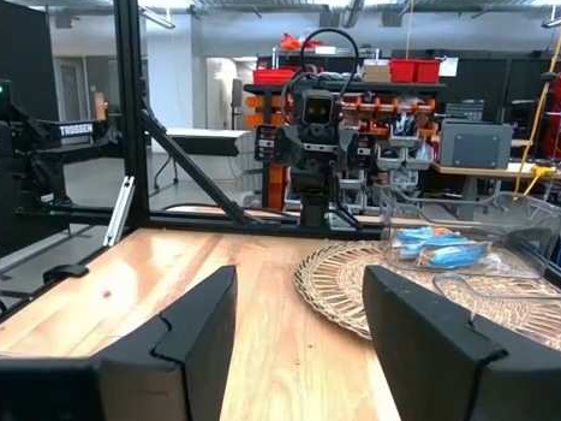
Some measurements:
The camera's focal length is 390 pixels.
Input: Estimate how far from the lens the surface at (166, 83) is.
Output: It's roughly 522.8 cm from the lens.
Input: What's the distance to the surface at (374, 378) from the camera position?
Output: I'd estimate 37.8 cm.
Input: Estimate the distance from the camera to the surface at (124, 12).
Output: The depth is 68.5 cm.
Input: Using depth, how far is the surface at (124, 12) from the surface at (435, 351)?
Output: About 78.5 cm, straight-line.
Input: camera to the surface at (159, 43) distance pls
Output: Looks like 513.5 cm.
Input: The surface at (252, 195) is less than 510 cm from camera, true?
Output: Yep
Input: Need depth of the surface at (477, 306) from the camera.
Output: The surface at (477, 306) sits about 51.3 cm away.
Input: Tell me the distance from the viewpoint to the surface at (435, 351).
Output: Somewhere near 7.2 cm.
